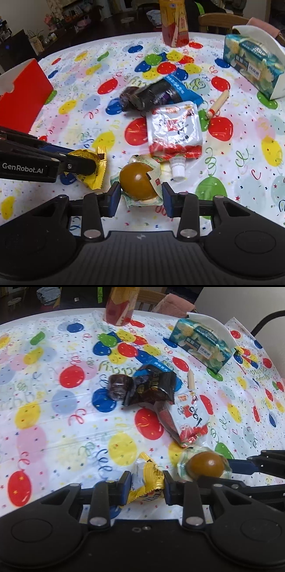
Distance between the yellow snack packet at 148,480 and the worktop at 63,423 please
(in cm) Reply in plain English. Close to 13.9 centimetres.
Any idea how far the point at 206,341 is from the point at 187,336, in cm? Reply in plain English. Somewhere around 5.0 centimetres.
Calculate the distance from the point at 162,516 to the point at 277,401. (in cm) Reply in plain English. Roughly 57.7 centimetres.
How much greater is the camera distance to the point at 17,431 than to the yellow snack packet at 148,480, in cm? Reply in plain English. It's 4.0 centimetres deeper.
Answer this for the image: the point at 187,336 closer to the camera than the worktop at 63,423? no
